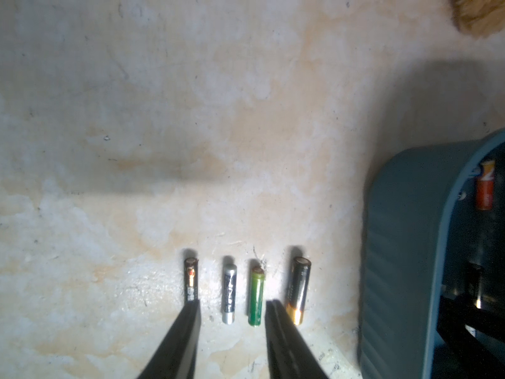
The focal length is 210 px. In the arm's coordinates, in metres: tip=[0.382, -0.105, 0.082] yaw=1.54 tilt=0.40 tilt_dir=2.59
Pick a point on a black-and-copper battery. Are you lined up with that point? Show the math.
Black-and-copper battery: pixel (301, 263)
Spot straight below the gripper: (219, 250)
Gap right in the picture ~ 0.061 m
Gap up in the picture ~ -0.011 m
Picture right, in the arm's axes = (cos(yaw), sin(yaw)) = (cos(1.54), sin(1.54)) = (0.031, 1.000)
Picture up, in the arm's axes = (-sin(yaw), cos(yaw)) = (-1.000, 0.031)
Move = gap right * picture right + gap up * picture up = 0.061 * (0.031, 1.000) + (-0.011) * (-1.000, 0.031) = (0.013, 0.061) m
Target = tip + move = (0.382, -0.105) + (0.013, 0.061) = (0.395, -0.044) m
Length of the move = sqrt(0.013**2 + 0.061**2) = 0.062 m
Lined up (within 0.02 m)? 0.062 >= 0.02, so no
